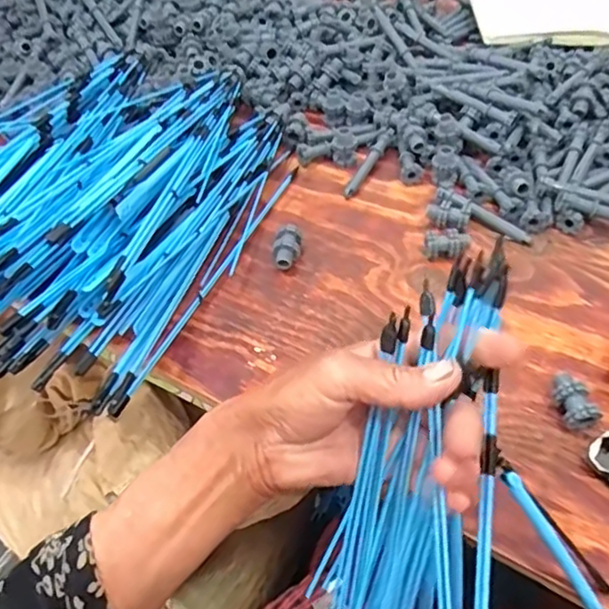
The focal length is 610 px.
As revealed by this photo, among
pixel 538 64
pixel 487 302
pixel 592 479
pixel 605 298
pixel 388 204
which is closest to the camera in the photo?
pixel 487 302

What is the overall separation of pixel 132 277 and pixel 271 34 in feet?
1.367

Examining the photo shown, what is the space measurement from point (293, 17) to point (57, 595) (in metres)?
0.704

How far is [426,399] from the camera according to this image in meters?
0.299

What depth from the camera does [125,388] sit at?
45.8cm

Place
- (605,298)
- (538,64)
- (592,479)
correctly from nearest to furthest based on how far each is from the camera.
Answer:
(592,479) < (605,298) < (538,64)

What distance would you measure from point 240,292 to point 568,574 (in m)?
0.318

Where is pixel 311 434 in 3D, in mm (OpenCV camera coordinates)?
(3, 68, 317)

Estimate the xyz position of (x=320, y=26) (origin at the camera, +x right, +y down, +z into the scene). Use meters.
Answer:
(0.020, -0.346, 0.762)

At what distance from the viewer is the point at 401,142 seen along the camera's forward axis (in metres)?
0.635

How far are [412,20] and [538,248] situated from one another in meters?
0.423

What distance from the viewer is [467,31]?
801 millimetres

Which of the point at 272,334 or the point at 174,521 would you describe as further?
the point at 272,334

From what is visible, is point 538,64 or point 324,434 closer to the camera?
point 324,434

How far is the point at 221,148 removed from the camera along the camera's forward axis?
592 millimetres

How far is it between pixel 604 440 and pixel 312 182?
1.228 feet

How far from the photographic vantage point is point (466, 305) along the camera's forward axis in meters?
0.313

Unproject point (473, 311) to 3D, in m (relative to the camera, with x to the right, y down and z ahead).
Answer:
(0.086, 0.003, 0.313)

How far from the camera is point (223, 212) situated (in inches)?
22.32

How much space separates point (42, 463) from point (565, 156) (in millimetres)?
853

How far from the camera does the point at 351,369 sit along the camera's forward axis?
0.981ft

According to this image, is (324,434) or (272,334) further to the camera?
(272,334)

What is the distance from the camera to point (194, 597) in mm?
950
